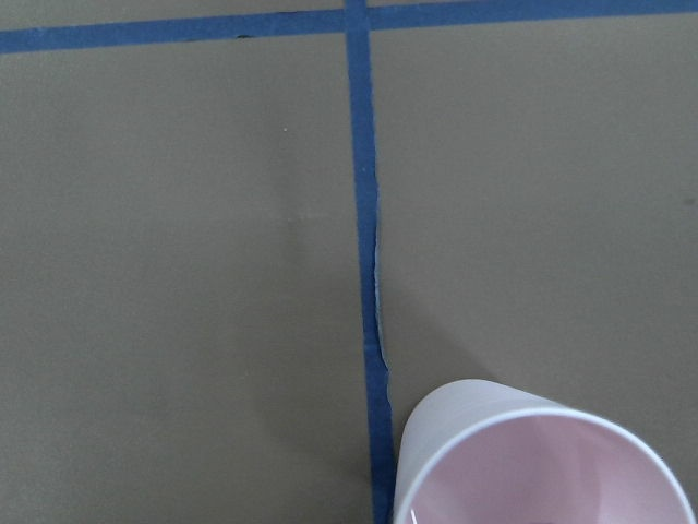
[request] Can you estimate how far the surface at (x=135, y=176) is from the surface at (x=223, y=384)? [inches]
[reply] 3.7 in
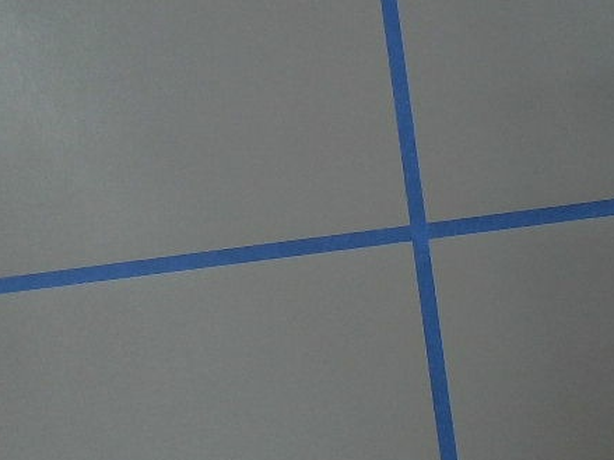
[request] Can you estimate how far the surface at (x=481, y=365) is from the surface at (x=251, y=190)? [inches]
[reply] 7.0 in
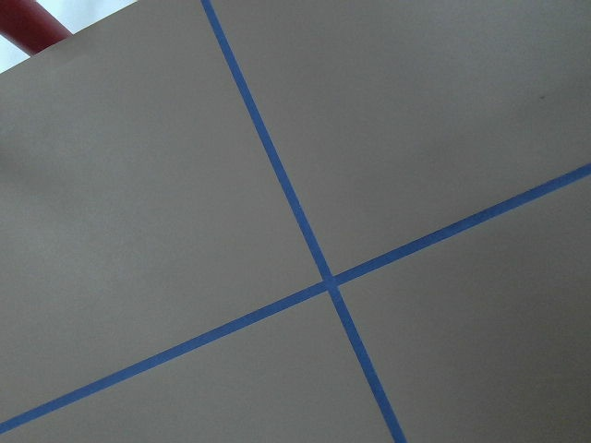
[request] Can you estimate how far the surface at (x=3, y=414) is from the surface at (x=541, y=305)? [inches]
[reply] 20.9 in
